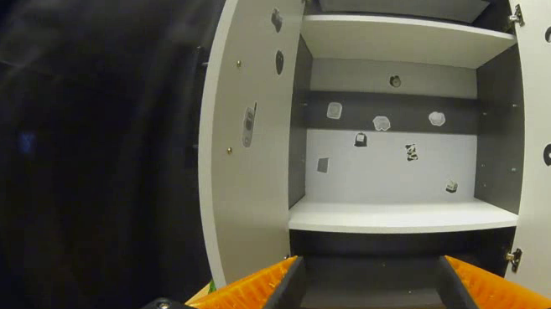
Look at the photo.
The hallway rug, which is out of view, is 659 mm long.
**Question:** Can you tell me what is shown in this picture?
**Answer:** An open, mostly empty white cabinet with shelves and small stickers or patches inside, seen from above a gripper with orange fingertips.

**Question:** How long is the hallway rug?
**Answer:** 659 mm

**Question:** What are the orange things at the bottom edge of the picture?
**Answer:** The gripper's fingertips

**Question:** The shoe cabinet near (400, 216) vs the spot at (201, 267): is the first one nearer the camera?
**Answer:** yep

**Question:** I'd like the distance from the camera to the spot at (194, 273). Use millimeters.
**Answer:** 888 mm

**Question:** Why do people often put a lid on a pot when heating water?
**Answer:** A lid keeps the heat in, so the water boils sooner.

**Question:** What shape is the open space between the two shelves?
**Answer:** It is roughly rectangular.

